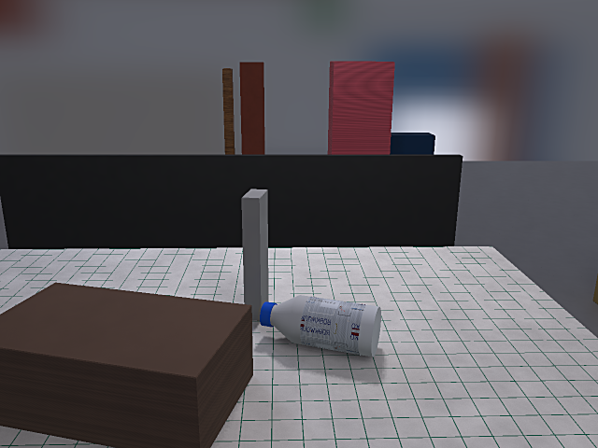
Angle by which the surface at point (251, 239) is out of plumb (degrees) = 0
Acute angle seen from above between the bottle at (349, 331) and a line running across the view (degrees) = 19
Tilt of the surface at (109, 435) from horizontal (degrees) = 90
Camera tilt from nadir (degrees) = 73
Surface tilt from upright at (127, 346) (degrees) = 90
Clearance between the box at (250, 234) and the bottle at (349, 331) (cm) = 2.5
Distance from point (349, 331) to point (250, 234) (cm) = 17.7
